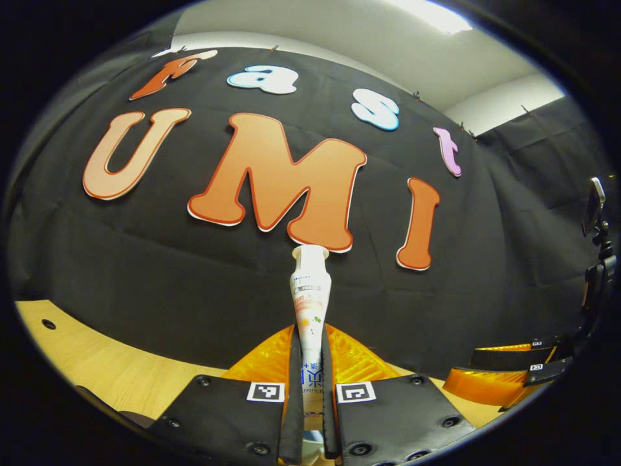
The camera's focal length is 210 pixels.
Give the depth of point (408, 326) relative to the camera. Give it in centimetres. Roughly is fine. 57 centimetres
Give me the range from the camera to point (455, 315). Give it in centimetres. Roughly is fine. 63 centimetres
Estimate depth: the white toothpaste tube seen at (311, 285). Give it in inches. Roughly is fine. 6 inches
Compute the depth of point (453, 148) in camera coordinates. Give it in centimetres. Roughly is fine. 74 centimetres
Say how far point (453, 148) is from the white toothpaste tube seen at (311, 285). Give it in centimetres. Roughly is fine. 104 centimetres
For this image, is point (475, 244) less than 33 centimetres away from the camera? no
